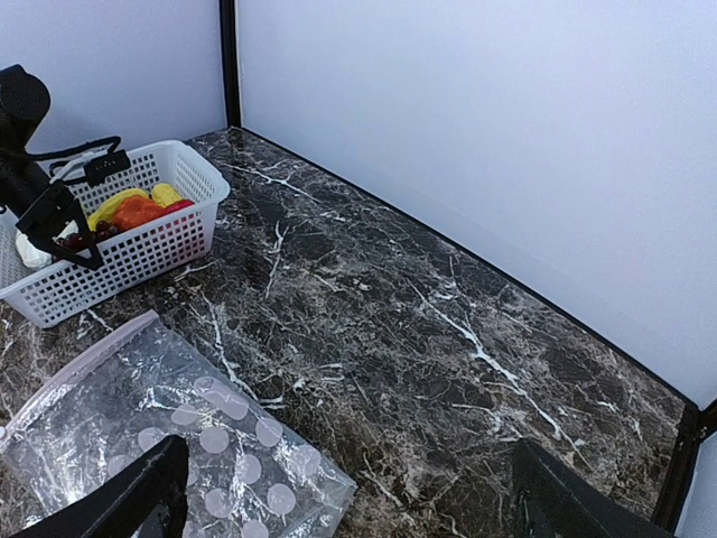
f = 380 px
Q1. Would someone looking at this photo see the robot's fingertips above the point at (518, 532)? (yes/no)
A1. Yes.

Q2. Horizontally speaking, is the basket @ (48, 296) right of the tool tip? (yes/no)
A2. No.

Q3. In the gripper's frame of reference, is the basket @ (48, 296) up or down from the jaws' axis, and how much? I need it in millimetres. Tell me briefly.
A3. It's 94 millimetres down.

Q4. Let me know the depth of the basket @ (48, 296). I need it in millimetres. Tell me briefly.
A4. It's 355 millimetres away.

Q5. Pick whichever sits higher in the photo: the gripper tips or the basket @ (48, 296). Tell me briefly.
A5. In the photo, the basket @ (48, 296) appears higher than the gripper tips.

